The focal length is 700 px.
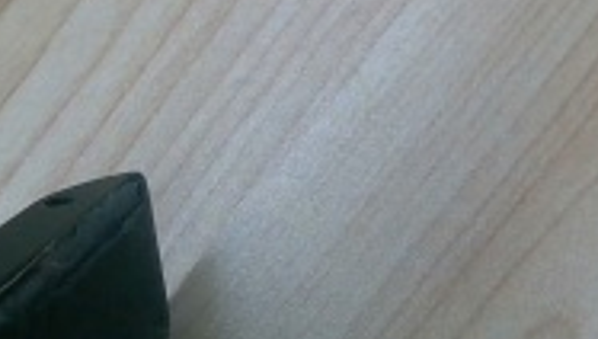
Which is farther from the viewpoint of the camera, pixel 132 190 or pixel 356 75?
pixel 356 75

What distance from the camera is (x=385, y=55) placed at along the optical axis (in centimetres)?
11.3

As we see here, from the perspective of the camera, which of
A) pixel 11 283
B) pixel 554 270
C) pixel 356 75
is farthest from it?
pixel 356 75

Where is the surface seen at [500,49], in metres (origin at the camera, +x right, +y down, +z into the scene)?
(0.033, -0.020, 0.110)

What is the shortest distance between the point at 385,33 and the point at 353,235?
3.5cm

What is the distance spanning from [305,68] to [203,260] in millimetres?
35

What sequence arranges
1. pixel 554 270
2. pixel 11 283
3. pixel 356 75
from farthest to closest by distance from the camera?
1. pixel 356 75
2. pixel 554 270
3. pixel 11 283

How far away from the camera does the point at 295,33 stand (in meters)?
0.118

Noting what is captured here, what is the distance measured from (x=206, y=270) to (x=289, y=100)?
29 millimetres

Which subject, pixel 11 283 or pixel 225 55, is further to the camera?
pixel 225 55

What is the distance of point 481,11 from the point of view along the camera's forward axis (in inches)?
4.48

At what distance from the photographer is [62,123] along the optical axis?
119 millimetres

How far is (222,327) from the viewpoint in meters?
0.099

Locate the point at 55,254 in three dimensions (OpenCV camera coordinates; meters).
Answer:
(-0.023, 0.008, 0.073)

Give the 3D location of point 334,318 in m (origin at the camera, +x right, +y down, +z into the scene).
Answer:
(0.005, 0.020, 0.096)

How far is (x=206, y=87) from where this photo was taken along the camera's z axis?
11.7 centimetres

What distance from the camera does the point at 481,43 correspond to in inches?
4.37

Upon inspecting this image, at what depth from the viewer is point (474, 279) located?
9.4 centimetres

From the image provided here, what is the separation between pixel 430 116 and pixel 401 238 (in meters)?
0.020

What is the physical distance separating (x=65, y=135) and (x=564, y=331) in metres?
0.081

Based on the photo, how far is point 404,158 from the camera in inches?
4.11
